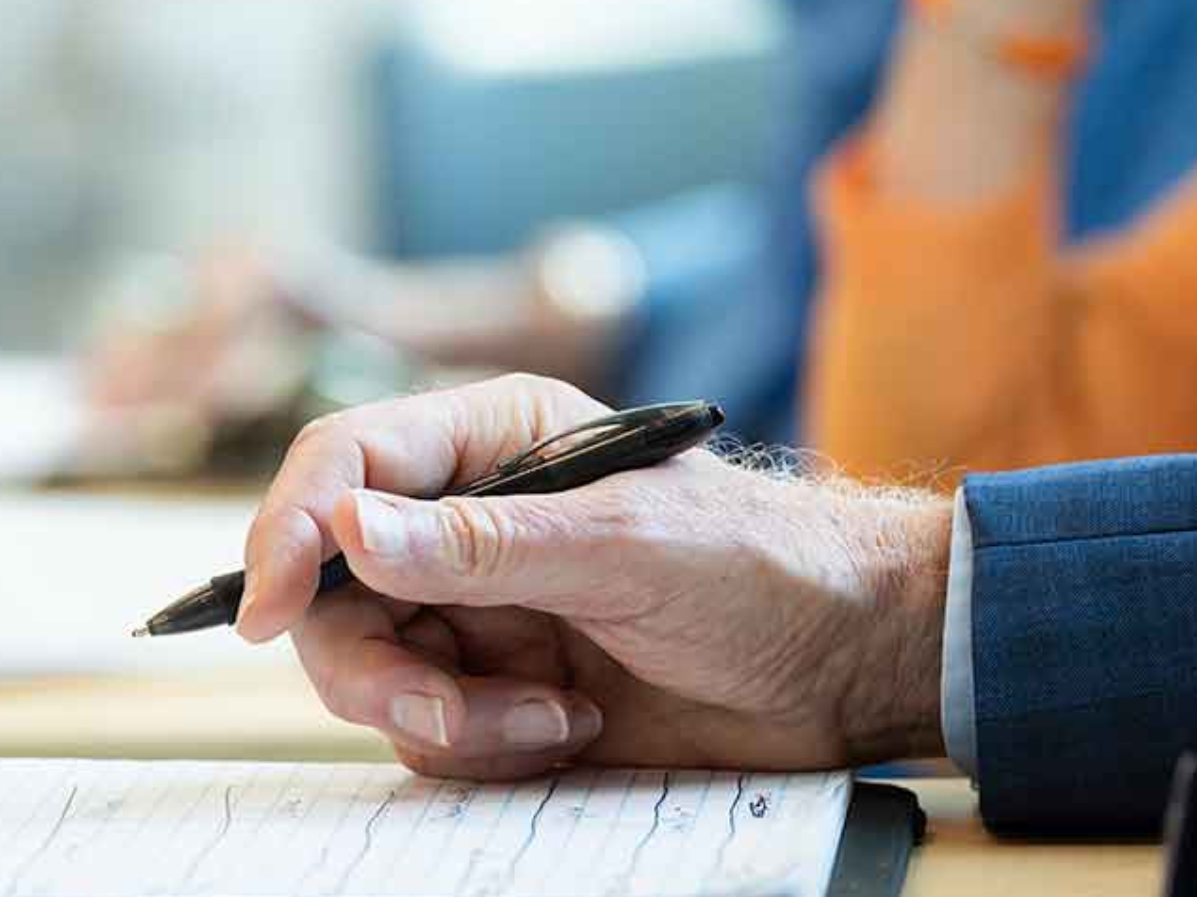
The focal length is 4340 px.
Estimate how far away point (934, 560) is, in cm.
94.7
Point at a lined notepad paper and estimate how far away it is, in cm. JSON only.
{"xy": [149, 847], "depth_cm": 87.2}
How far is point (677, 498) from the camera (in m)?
0.919
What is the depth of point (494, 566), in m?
0.897
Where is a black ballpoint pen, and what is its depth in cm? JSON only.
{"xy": [508, 477], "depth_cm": 92.5}
